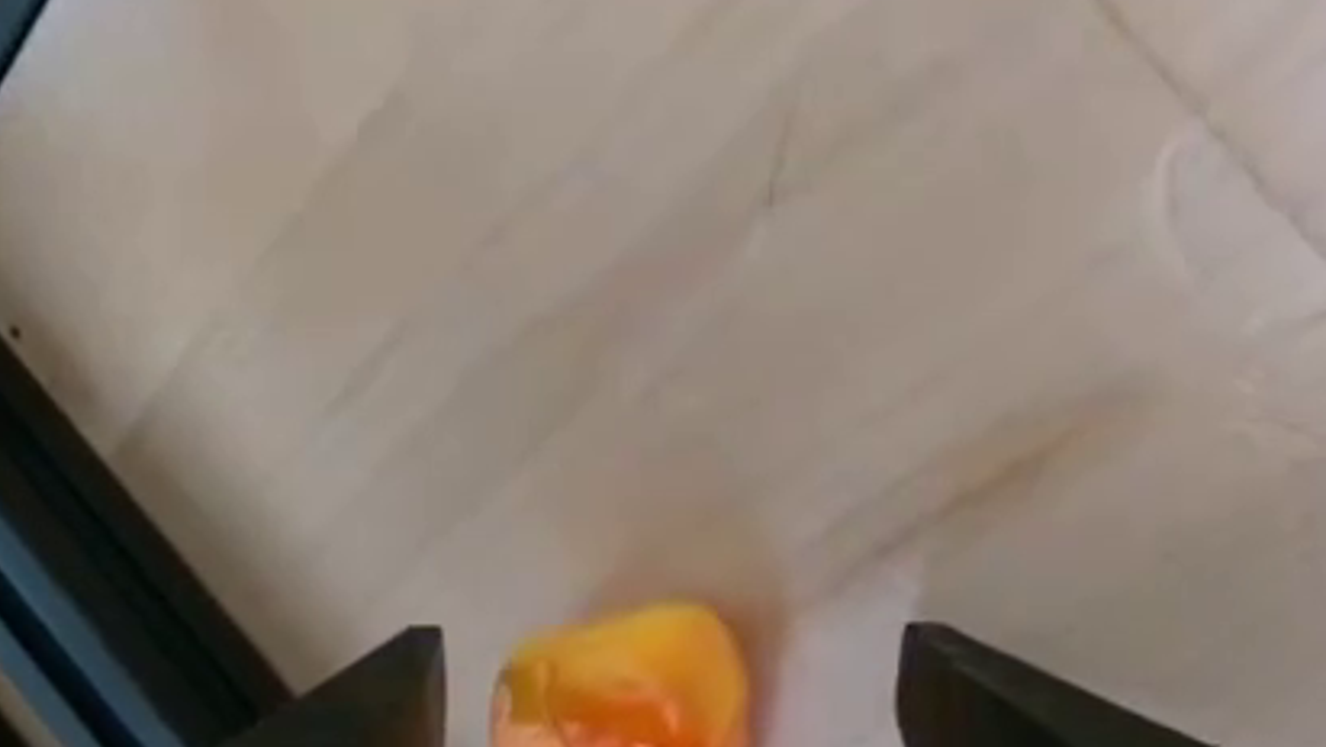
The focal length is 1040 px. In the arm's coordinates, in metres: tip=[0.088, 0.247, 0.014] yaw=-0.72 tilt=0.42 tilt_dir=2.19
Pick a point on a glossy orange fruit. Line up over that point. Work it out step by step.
Glossy orange fruit: pixel (622, 690)
Spot straight below the gripper: (679, 652)
Offset right in the image: about -0.005 m
Offset up in the image: about -0.003 m
Image right, in the arm's axes = (cos(yaw), sin(yaw)) = (cos(-0.72), sin(-0.72)) = (0.752, -0.659)
Image up, in the arm's axes = (-sin(yaw), cos(yaw)) = (0.659, 0.752)
Move = offset right * image right + offset up * image up = -0.005 * (0.752, -0.659) + (-0.003) * (0.659, 0.752) = (-0.006, 0.001) m
Goal = tip + move = (0.088, 0.247) + (-0.006, 0.001) = (0.082, 0.248) m
Distance to move = sqrt((-0.006)^2 + 0.001^2) = 0.006 m
Already lined up (within 0.02 m)? 0.006 < 0.02, so yes
